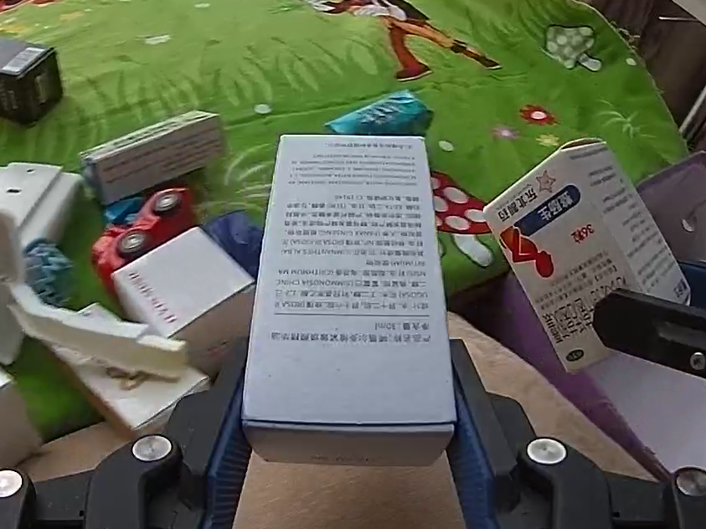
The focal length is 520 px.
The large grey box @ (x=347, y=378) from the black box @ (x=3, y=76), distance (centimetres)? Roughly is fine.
Looks like 29 centimetres.

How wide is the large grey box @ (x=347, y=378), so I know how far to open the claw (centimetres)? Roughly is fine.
It's about 4 centimetres across.

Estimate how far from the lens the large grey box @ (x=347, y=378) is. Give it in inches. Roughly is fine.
It's about 4 inches away.

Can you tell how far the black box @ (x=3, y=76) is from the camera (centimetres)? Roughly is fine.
It's roughly 26 centimetres from the lens.

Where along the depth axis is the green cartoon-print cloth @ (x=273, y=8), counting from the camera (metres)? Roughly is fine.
Roughly 0.44 metres.

